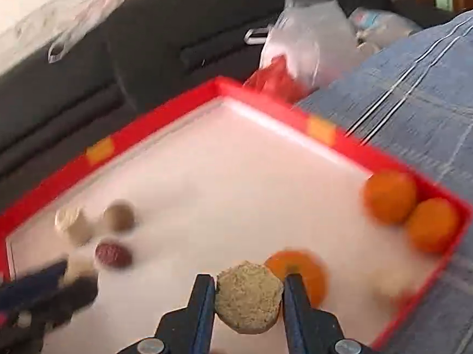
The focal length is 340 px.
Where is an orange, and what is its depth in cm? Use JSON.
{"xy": [284, 263], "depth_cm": 15.7}
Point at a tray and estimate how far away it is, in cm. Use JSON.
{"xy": [227, 174], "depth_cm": 25.4}
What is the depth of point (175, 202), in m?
0.244
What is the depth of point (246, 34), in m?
0.938
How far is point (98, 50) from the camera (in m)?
0.857
